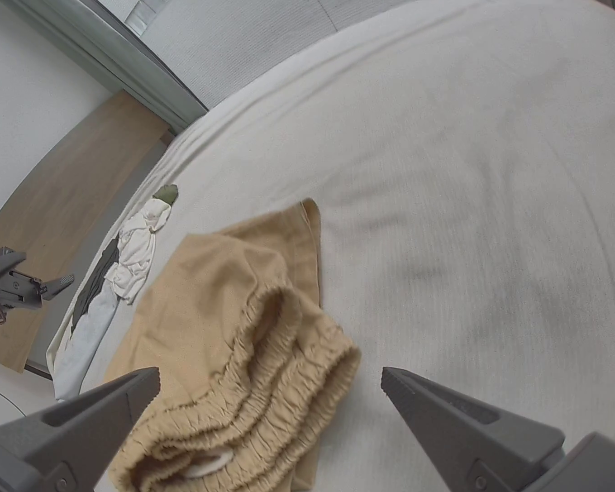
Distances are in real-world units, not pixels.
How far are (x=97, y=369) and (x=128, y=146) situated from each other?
1.174m

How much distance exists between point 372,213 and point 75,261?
1.148 meters

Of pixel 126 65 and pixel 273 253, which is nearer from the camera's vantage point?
pixel 273 253

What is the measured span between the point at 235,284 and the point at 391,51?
0.475 meters

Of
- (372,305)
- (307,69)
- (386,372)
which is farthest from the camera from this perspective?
(307,69)

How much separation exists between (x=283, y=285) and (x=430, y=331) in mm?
83

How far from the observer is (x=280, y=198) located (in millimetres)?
263

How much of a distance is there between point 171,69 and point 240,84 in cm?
43.1

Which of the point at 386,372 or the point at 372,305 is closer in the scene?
the point at 386,372

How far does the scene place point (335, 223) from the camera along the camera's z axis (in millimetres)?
198

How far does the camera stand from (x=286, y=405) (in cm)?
10.0

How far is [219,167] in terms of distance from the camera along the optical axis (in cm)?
44.6

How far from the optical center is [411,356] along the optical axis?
0.115 metres

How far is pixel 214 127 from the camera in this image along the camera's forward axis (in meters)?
0.717

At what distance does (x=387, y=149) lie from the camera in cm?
21.6

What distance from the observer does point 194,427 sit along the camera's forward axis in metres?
0.096

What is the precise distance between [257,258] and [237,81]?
4.316 feet

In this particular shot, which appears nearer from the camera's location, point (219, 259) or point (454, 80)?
point (219, 259)

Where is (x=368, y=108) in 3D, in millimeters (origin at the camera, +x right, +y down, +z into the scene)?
(82, -174, 276)

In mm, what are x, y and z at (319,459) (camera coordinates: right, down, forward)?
(11, 119, 104)

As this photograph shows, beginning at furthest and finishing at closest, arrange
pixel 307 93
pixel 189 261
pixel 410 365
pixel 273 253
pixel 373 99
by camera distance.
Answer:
pixel 307 93, pixel 373 99, pixel 189 261, pixel 273 253, pixel 410 365

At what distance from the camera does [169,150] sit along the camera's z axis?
1067 mm

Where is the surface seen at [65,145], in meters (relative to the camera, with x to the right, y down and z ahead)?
(-1.104, -0.493, 0.693)
